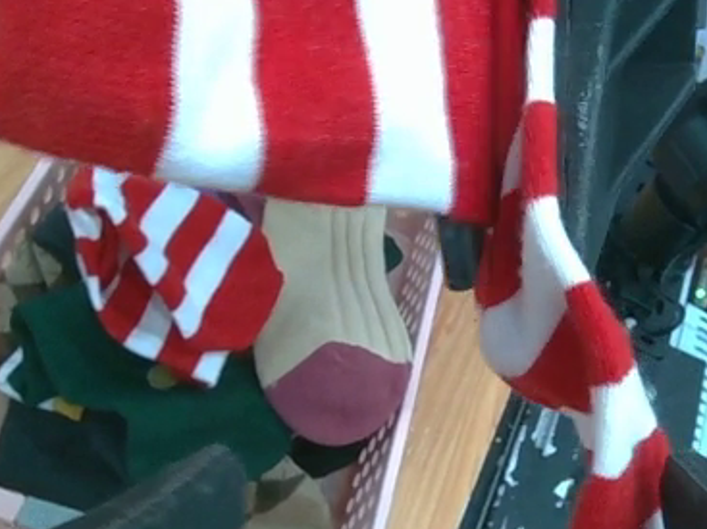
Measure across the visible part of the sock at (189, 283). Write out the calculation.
Real size ~ 9.6 cm
Edge pixels: (72, 225), (265, 321)
Size in pixels = sqrt((265 - 72)**2 + (321 - 225)**2) = 216 px
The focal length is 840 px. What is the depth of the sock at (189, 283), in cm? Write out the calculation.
Depth = focal length * real size / size in pixels = 840 * 9.6 / 216 = 37.3 cm
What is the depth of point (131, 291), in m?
0.35
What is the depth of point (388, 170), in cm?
12.9
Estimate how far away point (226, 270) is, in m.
0.39
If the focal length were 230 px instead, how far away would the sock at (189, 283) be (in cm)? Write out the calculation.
Depth = focal length * real size / size in pixels = 230 * 9.6 / 216 = 10.2 cm
